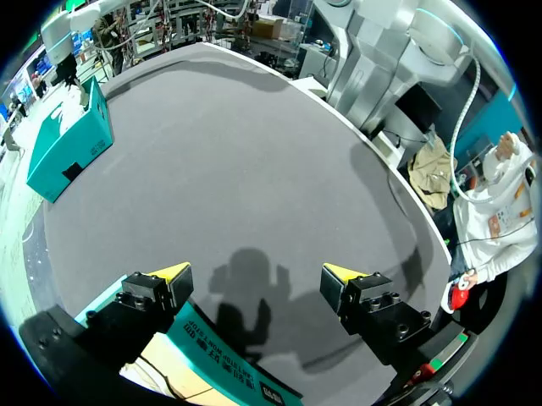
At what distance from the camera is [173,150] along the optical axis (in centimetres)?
36.2

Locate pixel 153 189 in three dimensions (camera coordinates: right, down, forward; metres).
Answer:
(-0.232, -0.027, 0.319)

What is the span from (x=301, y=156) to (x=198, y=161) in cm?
23.5

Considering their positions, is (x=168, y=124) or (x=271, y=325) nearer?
(x=271, y=325)

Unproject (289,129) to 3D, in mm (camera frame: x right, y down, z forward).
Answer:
(61, -190, 437)

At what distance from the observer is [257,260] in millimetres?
302

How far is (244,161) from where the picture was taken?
0.377 m

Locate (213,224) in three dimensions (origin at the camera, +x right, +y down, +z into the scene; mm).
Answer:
(-94, 40, 315)

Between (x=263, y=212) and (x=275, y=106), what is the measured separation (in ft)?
1.094

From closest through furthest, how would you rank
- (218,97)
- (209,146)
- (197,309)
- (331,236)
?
1. (197,309)
2. (331,236)
3. (209,146)
4. (218,97)

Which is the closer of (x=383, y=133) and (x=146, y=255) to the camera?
(x=146, y=255)

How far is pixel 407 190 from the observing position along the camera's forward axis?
0.440 meters

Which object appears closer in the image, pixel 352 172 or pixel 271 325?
pixel 271 325

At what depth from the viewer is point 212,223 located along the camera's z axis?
12.40 inches

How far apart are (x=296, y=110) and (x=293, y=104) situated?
0.031 meters

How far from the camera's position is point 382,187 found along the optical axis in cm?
41.8

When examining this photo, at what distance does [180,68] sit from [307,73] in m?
0.994

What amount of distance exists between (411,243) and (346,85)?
689 mm

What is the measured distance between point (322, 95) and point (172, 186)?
104.4 cm

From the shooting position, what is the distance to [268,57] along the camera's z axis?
1.988 metres

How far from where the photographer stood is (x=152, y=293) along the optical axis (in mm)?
57

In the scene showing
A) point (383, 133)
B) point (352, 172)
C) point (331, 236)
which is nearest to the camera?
point (331, 236)

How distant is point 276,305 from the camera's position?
274 millimetres
